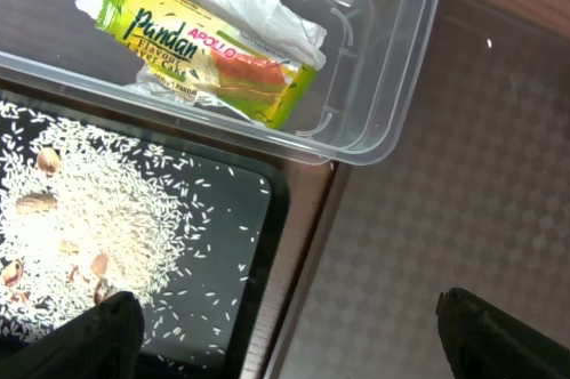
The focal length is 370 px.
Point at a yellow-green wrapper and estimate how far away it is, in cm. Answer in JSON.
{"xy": [205, 58], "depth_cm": 24.7}
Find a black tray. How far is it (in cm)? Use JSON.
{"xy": [250, 207], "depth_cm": 28.9}
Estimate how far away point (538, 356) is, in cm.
6.1
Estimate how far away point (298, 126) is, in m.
0.285
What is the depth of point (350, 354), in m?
0.304
